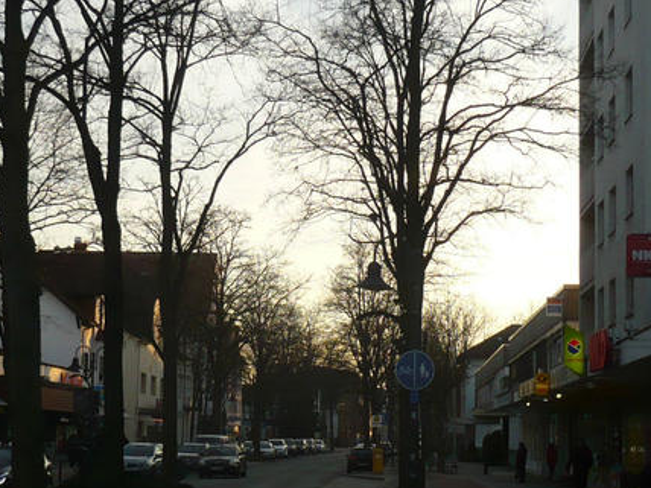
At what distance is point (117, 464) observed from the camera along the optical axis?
26093 mm

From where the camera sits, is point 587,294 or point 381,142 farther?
point 587,294

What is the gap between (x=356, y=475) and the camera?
64.2 meters

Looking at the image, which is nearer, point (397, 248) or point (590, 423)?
point (397, 248)

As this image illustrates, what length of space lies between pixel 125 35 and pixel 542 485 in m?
33.8

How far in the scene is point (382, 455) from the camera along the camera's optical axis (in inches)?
2468

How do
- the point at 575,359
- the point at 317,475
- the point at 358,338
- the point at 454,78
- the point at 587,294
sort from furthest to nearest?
the point at 358,338 → the point at 317,475 → the point at 587,294 → the point at 575,359 → the point at 454,78

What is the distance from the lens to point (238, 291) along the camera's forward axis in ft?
203

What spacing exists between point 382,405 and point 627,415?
35.8 meters

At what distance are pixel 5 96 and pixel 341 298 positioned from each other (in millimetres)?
41571

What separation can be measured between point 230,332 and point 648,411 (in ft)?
108

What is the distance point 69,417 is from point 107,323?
1538 inches

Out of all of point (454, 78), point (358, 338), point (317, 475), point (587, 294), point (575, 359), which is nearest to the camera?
point (454, 78)

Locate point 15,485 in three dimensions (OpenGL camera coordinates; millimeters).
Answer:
(-4640, -3626, -19283)

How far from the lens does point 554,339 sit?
54148 millimetres

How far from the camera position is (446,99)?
28.6 meters

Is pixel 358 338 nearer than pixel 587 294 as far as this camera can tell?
No

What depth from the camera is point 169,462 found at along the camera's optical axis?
36324 millimetres

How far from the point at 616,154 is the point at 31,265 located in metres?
23.8

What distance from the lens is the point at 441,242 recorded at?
29724mm

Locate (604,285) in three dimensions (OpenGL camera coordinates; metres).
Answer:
(8.89, -1.31, -41.54)

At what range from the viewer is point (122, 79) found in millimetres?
23568

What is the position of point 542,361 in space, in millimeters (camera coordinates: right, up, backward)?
(9810, -5309, -58938)
